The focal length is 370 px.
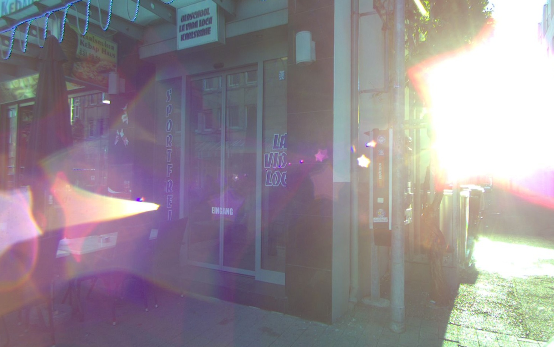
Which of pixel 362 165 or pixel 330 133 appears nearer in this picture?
pixel 330 133

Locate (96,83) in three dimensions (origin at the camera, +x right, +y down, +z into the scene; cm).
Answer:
(-250, -120, 497)

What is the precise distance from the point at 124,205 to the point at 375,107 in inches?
147

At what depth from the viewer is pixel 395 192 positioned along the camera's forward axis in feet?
12.2

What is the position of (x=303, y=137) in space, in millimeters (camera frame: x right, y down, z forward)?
(272, -358, 3833)

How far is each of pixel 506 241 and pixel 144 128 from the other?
9.84m

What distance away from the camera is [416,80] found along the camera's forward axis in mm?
5445

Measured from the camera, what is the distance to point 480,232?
38.0 feet

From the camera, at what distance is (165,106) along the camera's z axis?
17.9 feet

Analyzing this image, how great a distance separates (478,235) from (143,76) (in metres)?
9.89

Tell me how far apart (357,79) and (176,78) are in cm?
287

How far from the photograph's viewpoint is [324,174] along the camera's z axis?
3715mm

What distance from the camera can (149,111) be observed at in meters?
5.30

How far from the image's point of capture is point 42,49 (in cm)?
349

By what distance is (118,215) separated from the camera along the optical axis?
5007 millimetres

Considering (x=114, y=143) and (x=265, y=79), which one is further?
(x=114, y=143)

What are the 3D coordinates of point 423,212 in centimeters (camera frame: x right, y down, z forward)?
(215, 55, 560)

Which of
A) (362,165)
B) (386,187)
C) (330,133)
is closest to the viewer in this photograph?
(330,133)

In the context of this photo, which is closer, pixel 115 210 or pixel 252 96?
pixel 115 210

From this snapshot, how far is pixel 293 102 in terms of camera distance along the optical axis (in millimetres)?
3935

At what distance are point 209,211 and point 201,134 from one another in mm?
1364

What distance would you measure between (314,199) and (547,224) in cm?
1424

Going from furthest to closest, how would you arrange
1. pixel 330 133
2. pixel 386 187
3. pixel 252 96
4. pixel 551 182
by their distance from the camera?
pixel 551 182
pixel 252 96
pixel 386 187
pixel 330 133
